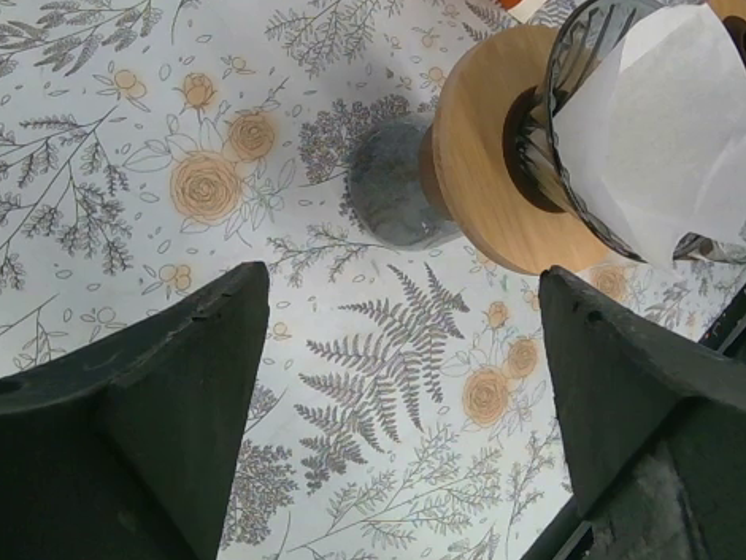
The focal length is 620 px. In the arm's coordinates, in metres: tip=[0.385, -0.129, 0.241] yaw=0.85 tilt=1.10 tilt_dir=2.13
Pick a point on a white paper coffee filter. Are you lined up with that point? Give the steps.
White paper coffee filter: at (657, 134)
Going straight down, the gripper lands at: (200, 288)
Offset right in the image ≈ 0.107 m
Offset up in the image ≈ 0.054 m
Image right, in the arm's axes = (cos(yaw), sin(yaw)) = (cos(0.85), sin(0.85)) = (0.660, 0.751)
Image up, in the arm's axes = (-sin(yaw), cos(yaw)) = (-0.751, 0.660)
Move = offset right × image right + offset up × image up = 0.107 × (0.660, 0.751) + 0.054 × (-0.751, 0.660) = (0.030, 0.116) m
Target = tip + move = (0.385, -0.129) + (0.030, 0.116) = (0.415, -0.013) m
Length of the move = √(0.030² + 0.116²) = 0.120 m
Lined up (within 0.02 m)? 0.120 ≥ 0.02, so no
